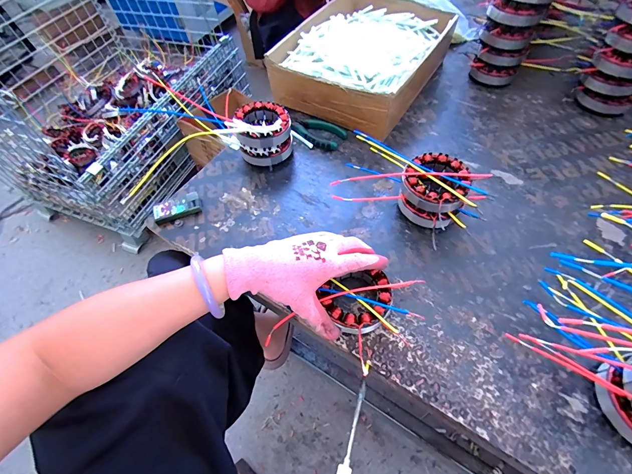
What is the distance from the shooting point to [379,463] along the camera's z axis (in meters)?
0.734

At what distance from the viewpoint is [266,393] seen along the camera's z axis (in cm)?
83.5

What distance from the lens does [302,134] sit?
1.756 ft

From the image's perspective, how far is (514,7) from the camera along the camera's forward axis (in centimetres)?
50.9

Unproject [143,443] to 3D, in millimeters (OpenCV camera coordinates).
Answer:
(-177, 211, 315)

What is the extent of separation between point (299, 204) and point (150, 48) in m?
1.313

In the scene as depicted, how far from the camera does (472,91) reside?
60.0 centimetres

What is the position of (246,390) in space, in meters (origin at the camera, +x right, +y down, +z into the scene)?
(-0.108, 0.239, 0.480)

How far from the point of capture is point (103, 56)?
4.362 feet

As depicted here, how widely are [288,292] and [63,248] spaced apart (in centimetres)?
129.4

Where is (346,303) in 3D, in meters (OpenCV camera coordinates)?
(0.037, 0.082, 0.382)

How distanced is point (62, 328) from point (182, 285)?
4.18 inches

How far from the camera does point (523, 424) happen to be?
304 millimetres

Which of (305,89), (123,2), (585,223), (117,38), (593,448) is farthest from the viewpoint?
(117,38)

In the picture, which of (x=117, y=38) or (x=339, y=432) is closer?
(x=339, y=432)

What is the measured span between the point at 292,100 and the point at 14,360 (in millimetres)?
519

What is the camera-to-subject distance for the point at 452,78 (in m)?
0.623

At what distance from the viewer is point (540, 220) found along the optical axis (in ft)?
1.423

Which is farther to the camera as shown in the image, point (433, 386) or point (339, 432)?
point (339, 432)

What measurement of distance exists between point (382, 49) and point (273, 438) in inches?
35.61

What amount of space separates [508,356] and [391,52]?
499 mm

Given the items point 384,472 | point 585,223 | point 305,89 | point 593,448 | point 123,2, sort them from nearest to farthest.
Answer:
point 593,448 < point 585,223 < point 305,89 < point 384,472 < point 123,2

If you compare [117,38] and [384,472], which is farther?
[117,38]
